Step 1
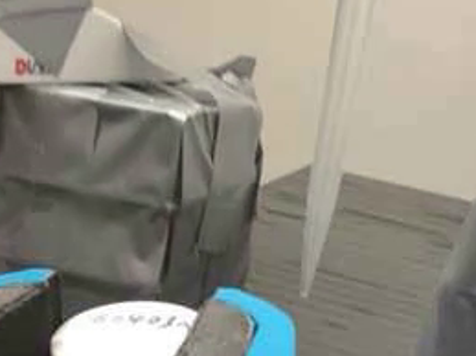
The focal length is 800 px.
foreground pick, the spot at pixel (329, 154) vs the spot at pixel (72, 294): the spot at pixel (329, 154)
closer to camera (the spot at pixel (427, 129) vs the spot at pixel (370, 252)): the spot at pixel (370, 252)
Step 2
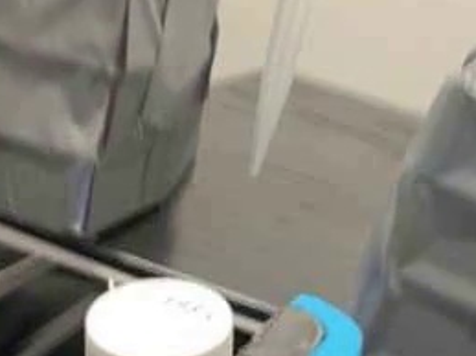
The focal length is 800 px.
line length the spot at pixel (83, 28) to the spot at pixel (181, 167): 11.0 cm
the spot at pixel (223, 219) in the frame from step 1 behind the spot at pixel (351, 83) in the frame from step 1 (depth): 9.7 cm
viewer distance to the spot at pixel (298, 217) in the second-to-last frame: 63.1 cm
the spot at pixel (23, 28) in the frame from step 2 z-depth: 32.2 cm
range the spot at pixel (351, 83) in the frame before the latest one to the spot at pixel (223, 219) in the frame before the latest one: 11.9 cm
